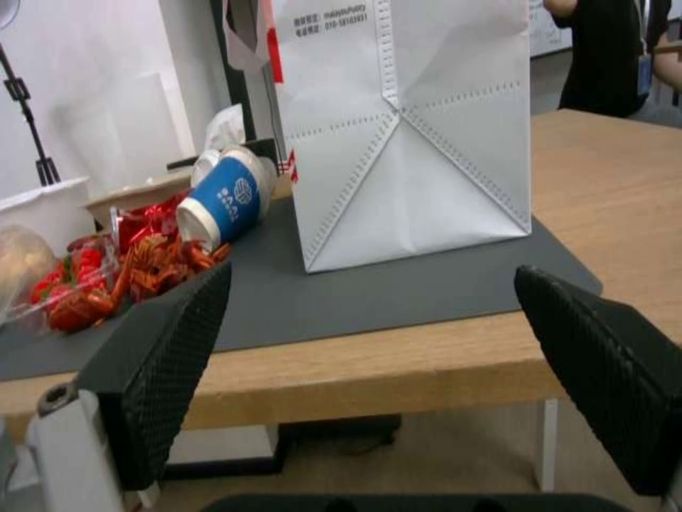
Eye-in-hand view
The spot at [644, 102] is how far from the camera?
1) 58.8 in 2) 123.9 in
1
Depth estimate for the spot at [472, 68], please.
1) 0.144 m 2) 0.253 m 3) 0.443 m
2
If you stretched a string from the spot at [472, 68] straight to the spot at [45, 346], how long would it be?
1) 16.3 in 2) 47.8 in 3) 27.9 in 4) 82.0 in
1
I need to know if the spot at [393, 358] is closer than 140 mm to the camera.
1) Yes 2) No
2
